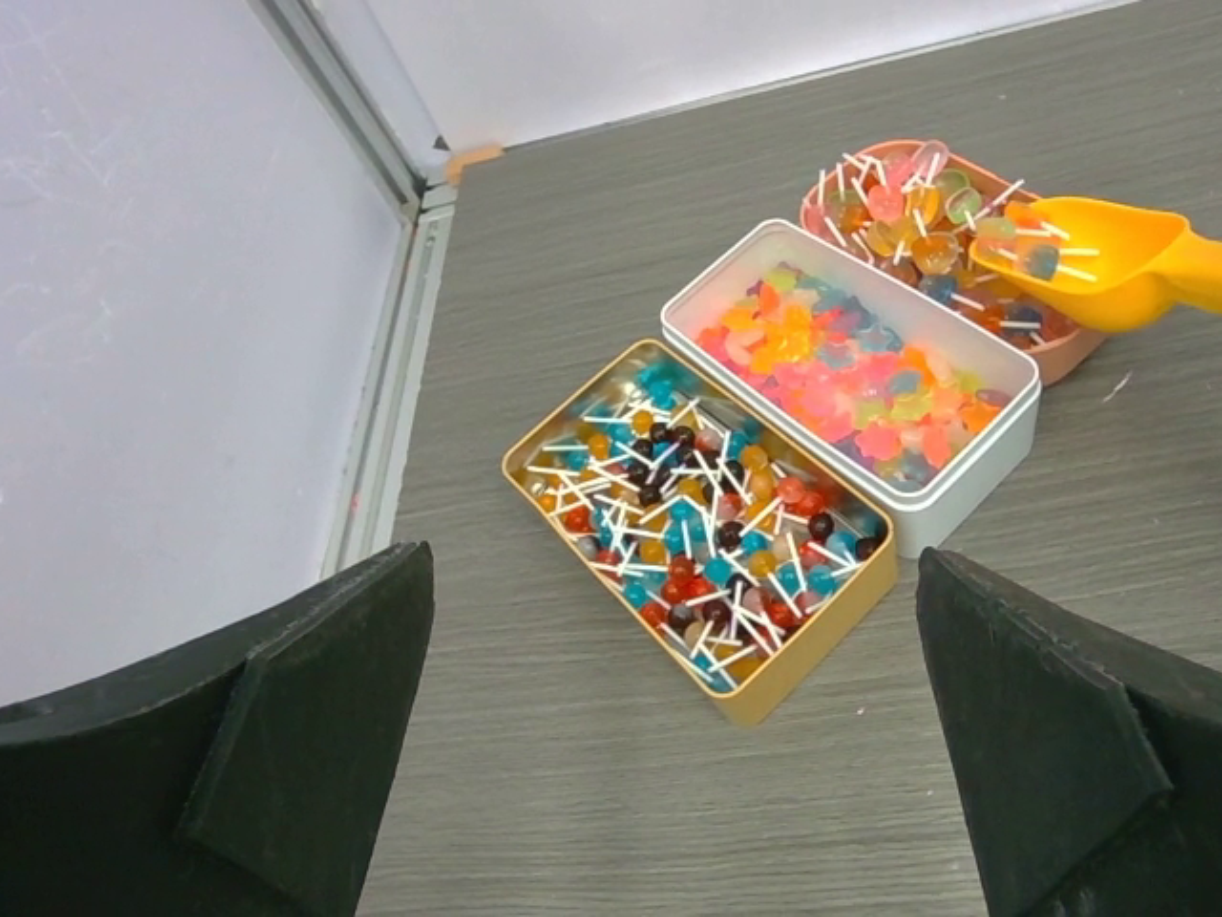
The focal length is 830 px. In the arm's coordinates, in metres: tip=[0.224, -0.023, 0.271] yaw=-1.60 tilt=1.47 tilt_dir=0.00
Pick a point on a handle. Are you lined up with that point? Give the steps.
Handle: at (1219, 276)
Spot straight below the gripper: (825, 829)
Error right in the picture ~ 0.185 m
Error up in the picture ~ 0.177 m
Picture right, in the arm's axes = (cos(yaw), sin(yaw)) = (cos(-1.60), sin(-1.60)) = (-0.029, -1.000)
Picture up, in the arm's axes = (-sin(yaw), cos(yaw)) = (1.000, -0.029)
Move = error right * picture right + error up * picture up = 0.185 * (-0.029, -1.000) + 0.177 * (1.000, -0.029) = (0.172, -0.190) m
Target = tip + move = (0.224, -0.023) + (0.172, -0.190) = (0.396, -0.213) m
Length of the move = sqrt(0.172**2 + (-0.190)**2) = 0.256 m
Lined up (within 0.02 m)? 0.256 >= 0.02, so no
